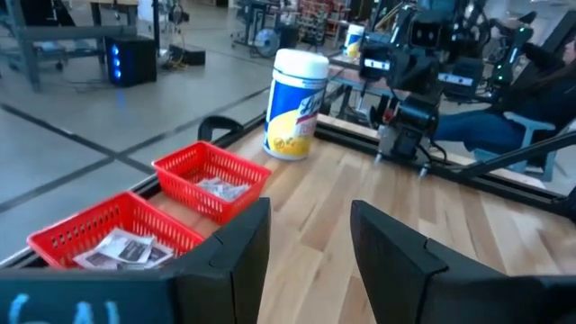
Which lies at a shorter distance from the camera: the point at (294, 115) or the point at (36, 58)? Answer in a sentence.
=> The point at (294, 115) is nearer.
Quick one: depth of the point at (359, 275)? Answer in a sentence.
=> That's 1.2ft.
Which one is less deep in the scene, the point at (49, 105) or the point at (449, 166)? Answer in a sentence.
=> The point at (449, 166) is closer to the camera.
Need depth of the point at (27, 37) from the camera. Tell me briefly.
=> Approximately 8.6ft.
